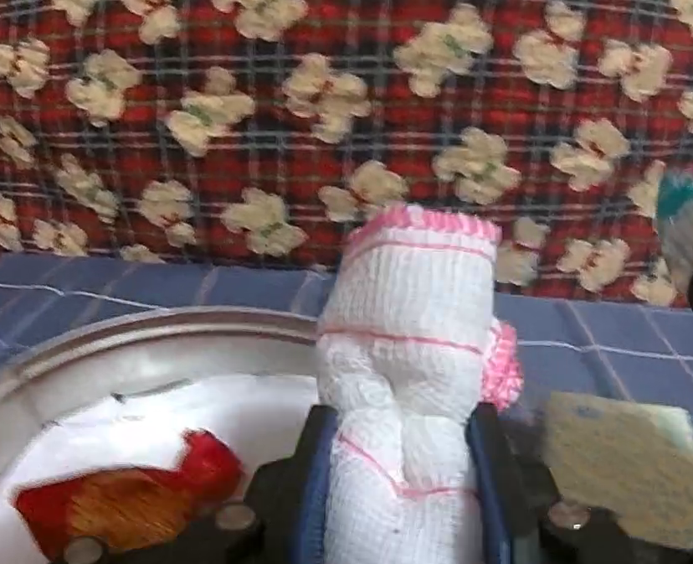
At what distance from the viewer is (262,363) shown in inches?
12.49

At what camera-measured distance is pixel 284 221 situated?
47.2cm

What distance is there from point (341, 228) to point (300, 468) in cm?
39.3

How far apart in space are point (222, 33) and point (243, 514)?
0.40 meters

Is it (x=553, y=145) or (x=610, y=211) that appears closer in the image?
(x=553, y=145)

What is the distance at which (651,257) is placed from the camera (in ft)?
1.59

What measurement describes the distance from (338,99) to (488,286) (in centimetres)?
33.5

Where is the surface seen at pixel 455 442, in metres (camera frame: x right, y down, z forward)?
(0.023, 0.034, 0.103)

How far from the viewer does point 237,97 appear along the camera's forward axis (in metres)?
0.41

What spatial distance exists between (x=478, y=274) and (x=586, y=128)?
1.250ft

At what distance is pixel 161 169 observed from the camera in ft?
1.47

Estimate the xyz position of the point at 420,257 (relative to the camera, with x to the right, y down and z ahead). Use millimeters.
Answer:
(17, -5, 114)

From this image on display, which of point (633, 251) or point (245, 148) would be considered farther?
point (633, 251)

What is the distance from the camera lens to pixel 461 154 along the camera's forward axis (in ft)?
1.42

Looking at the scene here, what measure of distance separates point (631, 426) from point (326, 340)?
19.9 centimetres

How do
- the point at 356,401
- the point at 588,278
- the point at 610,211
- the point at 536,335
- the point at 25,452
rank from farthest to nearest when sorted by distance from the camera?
the point at 588,278, the point at 610,211, the point at 536,335, the point at 25,452, the point at 356,401

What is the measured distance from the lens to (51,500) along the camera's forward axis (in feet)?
0.55

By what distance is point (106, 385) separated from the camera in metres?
0.29

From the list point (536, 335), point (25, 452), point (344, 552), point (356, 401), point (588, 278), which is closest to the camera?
point (344, 552)

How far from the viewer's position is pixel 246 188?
456mm

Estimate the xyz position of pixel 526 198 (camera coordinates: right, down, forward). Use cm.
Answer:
(16.7, -7.9, 45.3)

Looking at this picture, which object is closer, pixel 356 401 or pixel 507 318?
pixel 356 401

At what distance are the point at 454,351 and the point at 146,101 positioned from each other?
1.343 ft
